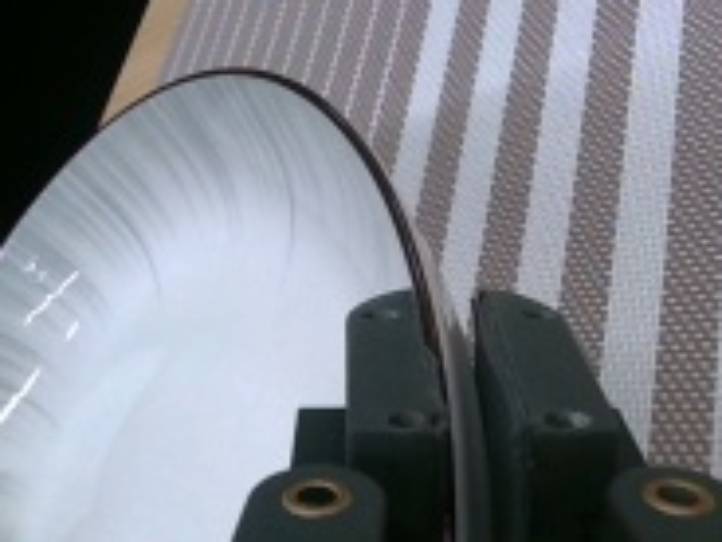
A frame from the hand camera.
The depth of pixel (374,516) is 0.07 metres.
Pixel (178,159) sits 0.18 metres from the camera.
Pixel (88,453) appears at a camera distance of 0.20 metres.
